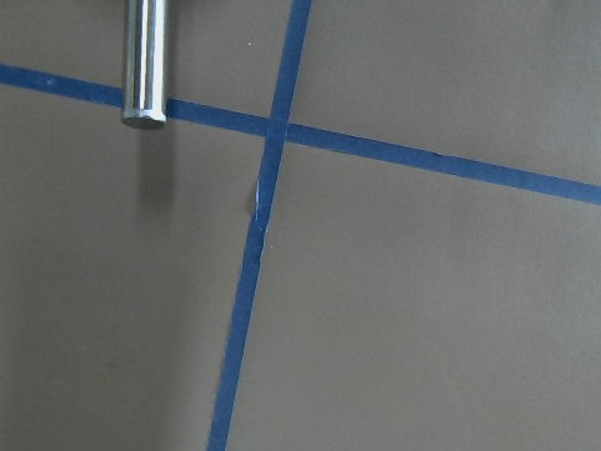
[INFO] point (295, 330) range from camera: 30.8 cm.
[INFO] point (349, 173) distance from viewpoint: 31.0 cm.
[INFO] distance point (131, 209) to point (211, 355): 8.7 cm.
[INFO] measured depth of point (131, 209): 30.6 cm.
